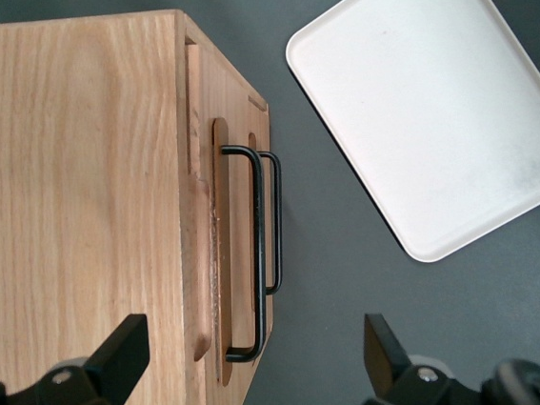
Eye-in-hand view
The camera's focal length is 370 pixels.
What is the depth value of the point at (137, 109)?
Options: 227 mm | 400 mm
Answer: 227 mm
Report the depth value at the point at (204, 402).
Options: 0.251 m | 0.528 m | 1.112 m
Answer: 0.251 m
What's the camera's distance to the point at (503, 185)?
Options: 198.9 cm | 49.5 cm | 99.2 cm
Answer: 49.5 cm
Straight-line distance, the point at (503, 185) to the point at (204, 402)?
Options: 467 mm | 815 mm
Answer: 467 mm
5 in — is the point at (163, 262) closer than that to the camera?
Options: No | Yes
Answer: No
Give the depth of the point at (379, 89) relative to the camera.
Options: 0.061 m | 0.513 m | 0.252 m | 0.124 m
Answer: 0.513 m
